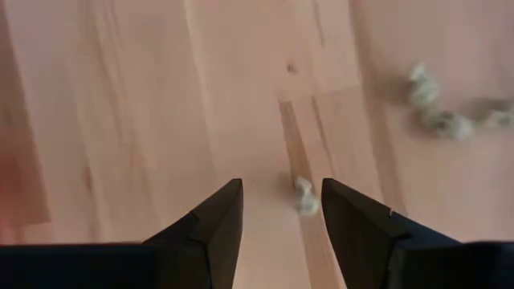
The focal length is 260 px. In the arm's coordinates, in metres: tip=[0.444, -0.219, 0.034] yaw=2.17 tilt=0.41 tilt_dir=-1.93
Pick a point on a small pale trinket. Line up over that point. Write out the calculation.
Small pale trinket: pixel (304, 195)
Spot straight below the gripper: (296, 177)
Offset right in the image ≈ 0.004 m
Offset up in the image ≈ -0.010 m
Image right, in the arm's axes = (cos(yaw), sin(yaw)) = (cos(2.17), sin(2.17)) = (-0.564, 0.826)
Image up, in the arm's axes = (-sin(yaw), cos(yaw)) = (-0.826, -0.564)
Move = offset right × image right + offset up × image up = 0.004 × (-0.564, 0.826) + (-0.010) × (-0.826, -0.564) = (0.006, 0.009) m
Goal = tip + move = (0.444, -0.219) + (0.006, 0.009) = (0.450, -0.210) m
Length of the move = √(0.006² + 0.009²) = 0.011 m
Lined up to begin with (within 0.02 m)? 0.011 < 0.02, so yes
